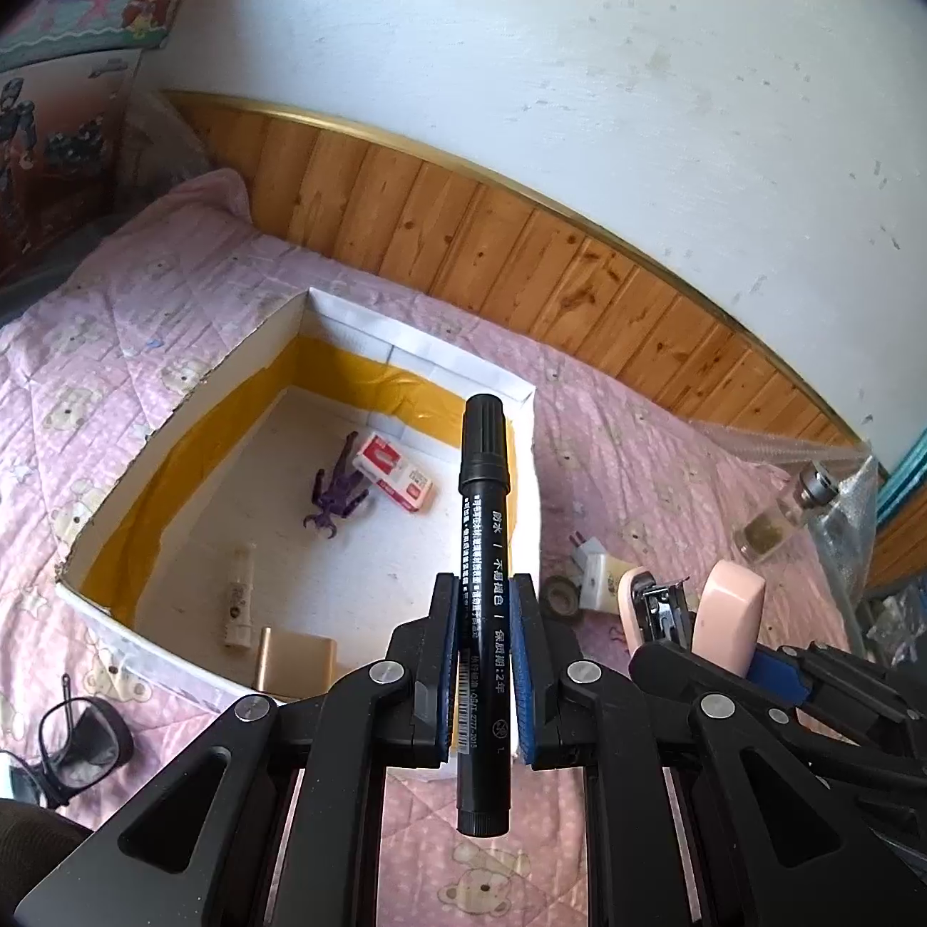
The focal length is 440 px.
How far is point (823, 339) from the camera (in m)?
0.633
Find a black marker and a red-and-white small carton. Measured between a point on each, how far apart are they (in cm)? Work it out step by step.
Black marker: at (483, 635), depth ≈ 10.8 cm
Red-and-white small carton: at (379, 458), depth ≈ 36.8 cm
Difference in the image plane ≈ 10.1 cm
Depth difference = 36.8 - 10.8 = 26.0 cm
Distance = √(difference in the image plane² + depth difference²) = √(10.1² + 26.0²) = 27.9 cm
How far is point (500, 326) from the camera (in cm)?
69.8
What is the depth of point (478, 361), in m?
0.366
